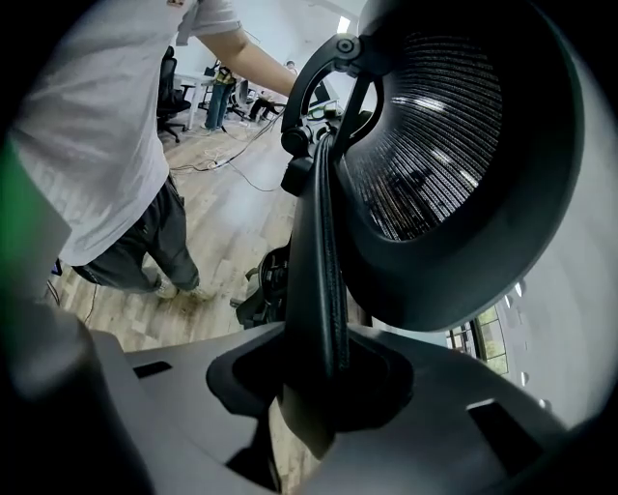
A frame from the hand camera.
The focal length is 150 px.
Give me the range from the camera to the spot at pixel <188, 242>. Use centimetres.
98 centimetres
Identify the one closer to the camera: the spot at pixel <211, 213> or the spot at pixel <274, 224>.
the spot at pixel <211, 213>
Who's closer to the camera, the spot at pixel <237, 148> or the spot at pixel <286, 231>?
the spot at pixel <286, 231>
